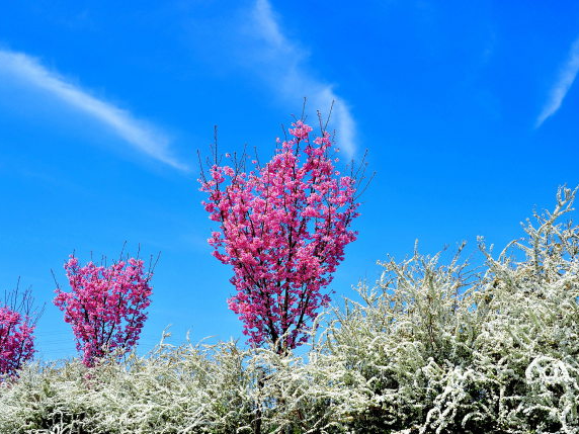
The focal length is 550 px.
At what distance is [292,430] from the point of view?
570cm

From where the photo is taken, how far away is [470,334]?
16.1 ft

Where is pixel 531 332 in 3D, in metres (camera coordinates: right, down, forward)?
(2.04, 0.97, 4.62)

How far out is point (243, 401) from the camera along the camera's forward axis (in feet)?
19.6

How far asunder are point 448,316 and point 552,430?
124 cm

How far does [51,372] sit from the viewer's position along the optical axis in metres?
9.74

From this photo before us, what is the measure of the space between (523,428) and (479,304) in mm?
1236

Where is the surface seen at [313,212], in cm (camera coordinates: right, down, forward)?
(52, -9, 1213)

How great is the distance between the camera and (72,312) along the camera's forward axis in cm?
1750

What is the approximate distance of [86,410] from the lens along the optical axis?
7844mm

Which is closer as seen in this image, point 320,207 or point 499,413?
point 499,413

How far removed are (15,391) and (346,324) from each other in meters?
5.85

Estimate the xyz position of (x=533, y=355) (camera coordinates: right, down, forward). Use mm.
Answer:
(1987, 1128, 4472)

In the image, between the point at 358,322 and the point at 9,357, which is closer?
the point at 358,322

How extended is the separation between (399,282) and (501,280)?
3.67 ft

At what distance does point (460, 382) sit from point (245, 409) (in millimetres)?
2405

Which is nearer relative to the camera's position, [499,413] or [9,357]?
[499,413]

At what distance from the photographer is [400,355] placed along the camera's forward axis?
16.1 feet

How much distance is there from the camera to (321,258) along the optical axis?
12.0m

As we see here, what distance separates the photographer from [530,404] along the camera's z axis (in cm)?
436

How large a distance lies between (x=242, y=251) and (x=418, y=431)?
752cm

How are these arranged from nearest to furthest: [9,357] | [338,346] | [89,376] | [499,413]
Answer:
1. [499,413]
2. [338,346]
3. [89,376]
4. [9,357]

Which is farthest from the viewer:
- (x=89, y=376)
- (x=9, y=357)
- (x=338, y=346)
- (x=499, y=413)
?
(x=9, y=357)
